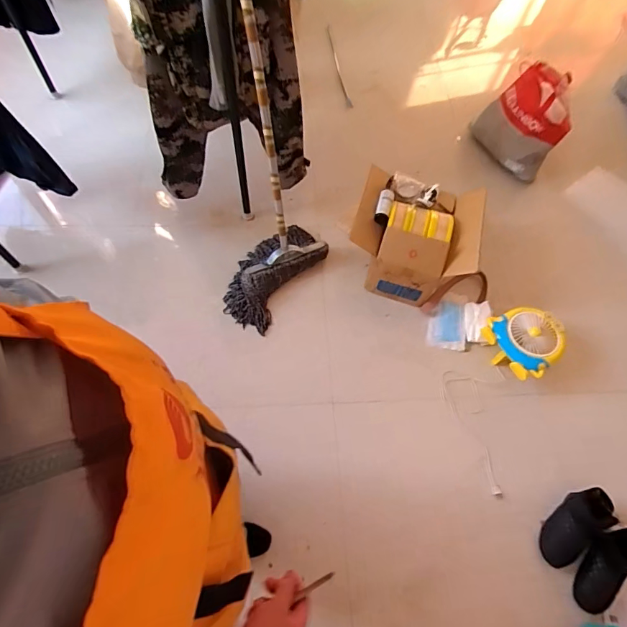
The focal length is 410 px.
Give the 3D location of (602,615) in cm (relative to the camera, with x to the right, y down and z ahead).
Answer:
(84.2, 87.7, 119.3)

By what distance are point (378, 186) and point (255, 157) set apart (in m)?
0.494

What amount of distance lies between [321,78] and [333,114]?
0.691 feet

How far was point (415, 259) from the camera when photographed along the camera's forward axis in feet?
5.063

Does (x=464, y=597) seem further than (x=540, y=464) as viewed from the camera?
No

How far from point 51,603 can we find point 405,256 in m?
1.448

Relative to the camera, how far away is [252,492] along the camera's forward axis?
1.319 m

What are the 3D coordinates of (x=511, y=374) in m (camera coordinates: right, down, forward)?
(0.741, 0.230, 1.534)

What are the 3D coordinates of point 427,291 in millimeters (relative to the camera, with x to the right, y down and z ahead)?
(465, -89, 1673)

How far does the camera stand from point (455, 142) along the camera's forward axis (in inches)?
81.57

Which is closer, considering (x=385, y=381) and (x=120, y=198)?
(x=385, y=381)

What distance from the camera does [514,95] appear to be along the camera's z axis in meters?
1.754

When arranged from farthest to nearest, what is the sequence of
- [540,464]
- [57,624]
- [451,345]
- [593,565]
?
[451,345] → [540,464] → [593,565] → [57,624]

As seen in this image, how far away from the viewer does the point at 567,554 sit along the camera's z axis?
126.2 centimetres

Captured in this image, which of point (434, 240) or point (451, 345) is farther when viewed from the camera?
point (451, 345)

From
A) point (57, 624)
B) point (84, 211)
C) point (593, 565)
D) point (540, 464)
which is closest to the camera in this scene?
point (57, 624)

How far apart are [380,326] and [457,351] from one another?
31.2cm

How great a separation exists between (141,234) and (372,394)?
1.176 metres

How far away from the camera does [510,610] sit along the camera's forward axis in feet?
4.024

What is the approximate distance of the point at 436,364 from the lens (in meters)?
1.565

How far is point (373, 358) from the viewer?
1584 mm

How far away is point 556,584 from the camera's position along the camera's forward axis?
1244mm

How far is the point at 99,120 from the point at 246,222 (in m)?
0.909
